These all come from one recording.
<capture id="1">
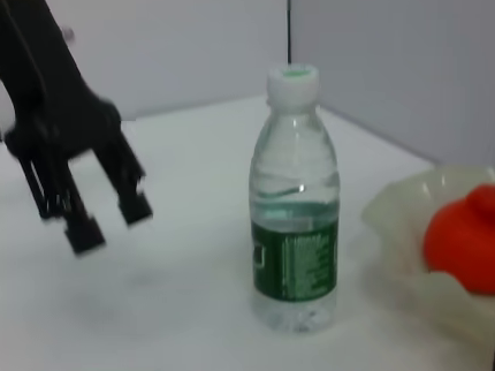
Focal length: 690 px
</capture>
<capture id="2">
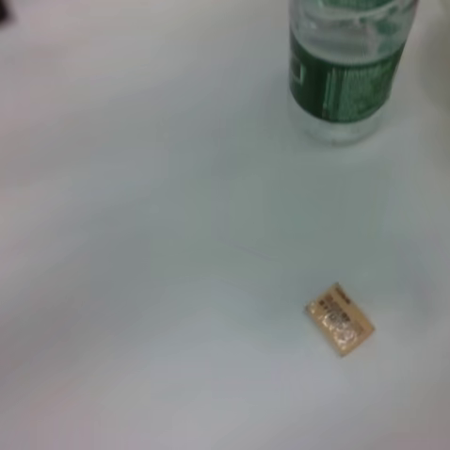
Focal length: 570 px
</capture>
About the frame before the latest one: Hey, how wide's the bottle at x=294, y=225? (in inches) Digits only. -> 2.3
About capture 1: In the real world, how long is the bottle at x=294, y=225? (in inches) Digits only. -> 7.1
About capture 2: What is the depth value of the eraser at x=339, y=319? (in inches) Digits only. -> 11.5
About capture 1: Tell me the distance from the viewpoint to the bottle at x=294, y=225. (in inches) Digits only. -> 17.5
